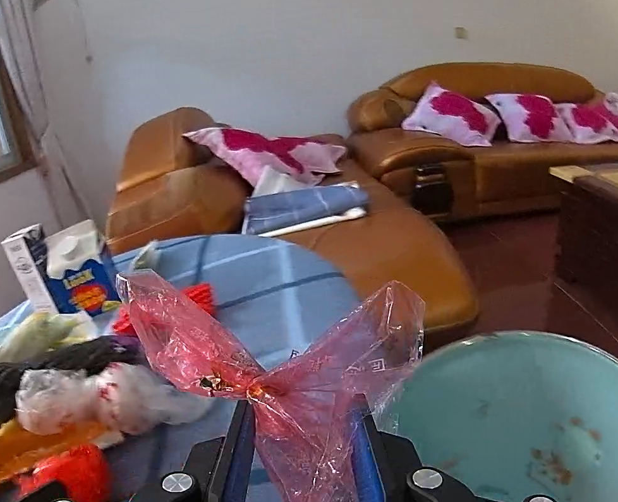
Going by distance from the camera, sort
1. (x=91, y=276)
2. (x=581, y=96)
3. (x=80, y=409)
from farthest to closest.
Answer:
(x=581, y=96) → (x=91, y=276) → (x=80, y=409)

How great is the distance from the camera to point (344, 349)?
12.0 centimetres

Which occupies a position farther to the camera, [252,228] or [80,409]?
[252,228]

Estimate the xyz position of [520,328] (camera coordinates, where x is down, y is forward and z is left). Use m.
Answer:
(0.233, 1.153, -0.710)

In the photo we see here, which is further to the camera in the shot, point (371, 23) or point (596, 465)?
point (371, 23)

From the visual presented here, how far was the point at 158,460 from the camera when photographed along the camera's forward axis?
0.21 m

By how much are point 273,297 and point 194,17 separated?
2.57 m

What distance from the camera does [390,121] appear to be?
7.236ft

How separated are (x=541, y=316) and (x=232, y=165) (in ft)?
4.13

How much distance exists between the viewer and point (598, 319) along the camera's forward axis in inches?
42.79

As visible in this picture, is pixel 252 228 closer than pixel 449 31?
Yes

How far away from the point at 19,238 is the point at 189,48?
7.768 ft

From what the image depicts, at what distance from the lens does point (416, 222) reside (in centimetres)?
105.3

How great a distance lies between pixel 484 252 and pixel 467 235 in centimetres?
19.5

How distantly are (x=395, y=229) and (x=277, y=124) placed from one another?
69.45 inches

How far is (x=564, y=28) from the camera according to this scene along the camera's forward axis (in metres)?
2.37

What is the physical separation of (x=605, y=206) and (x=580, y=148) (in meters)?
1.09

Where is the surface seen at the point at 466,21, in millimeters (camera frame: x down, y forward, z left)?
(-1749, 2366, -1148)

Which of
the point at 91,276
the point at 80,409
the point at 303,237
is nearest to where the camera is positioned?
the point at 80,409

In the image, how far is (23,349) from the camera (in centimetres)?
24.7

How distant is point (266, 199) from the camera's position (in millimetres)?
1296

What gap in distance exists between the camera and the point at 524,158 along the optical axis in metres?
1.74

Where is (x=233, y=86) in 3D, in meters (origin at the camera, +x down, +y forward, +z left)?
(-1.112, 2.423, 0.487)
